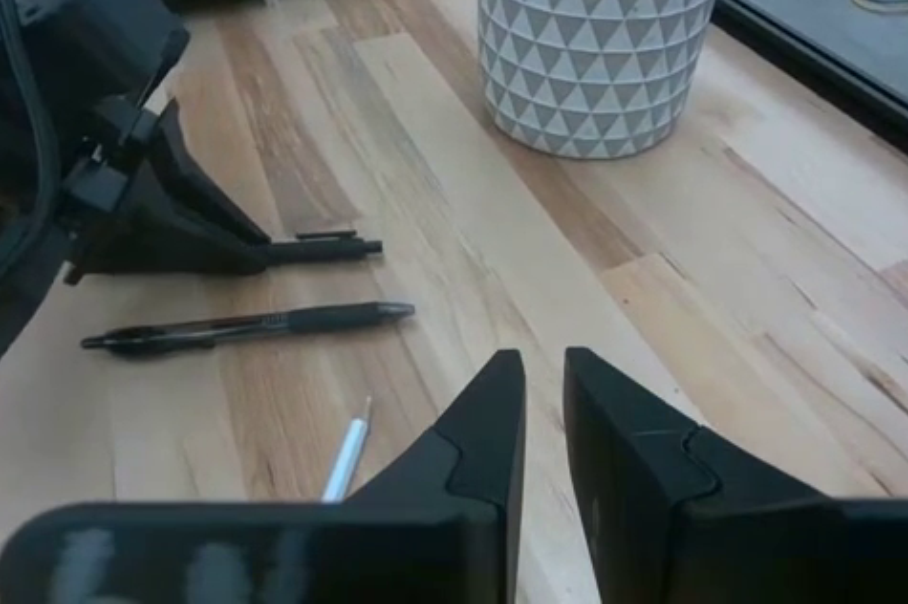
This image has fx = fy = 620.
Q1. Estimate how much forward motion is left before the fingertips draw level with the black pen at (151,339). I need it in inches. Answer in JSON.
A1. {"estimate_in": 5.6}

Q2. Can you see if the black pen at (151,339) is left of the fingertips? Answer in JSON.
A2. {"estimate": true}

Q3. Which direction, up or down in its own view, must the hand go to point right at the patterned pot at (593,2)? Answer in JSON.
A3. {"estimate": "up"}

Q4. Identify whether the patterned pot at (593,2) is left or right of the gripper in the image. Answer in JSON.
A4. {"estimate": "right"}

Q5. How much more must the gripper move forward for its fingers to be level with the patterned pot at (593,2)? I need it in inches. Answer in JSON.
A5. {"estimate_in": 8.9}

